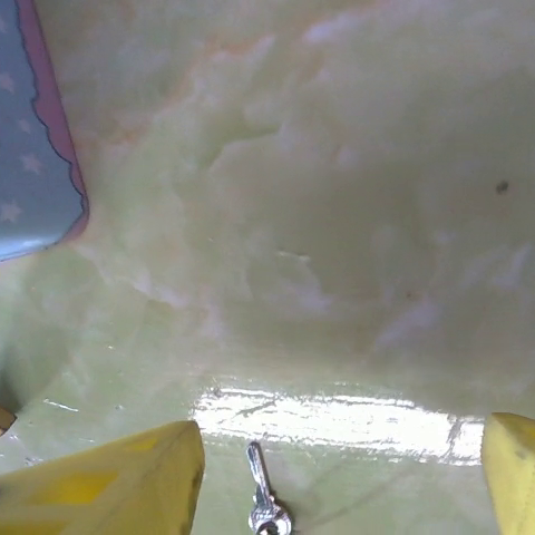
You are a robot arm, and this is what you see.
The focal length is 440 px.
### How big is the gap between the gripper tips and the small grey key seen at (270, 518)?
A) 7.5 cm
B) 2.5 cm
C) 5.2 cm
D) 3.6 cm
A) 7.5 cm

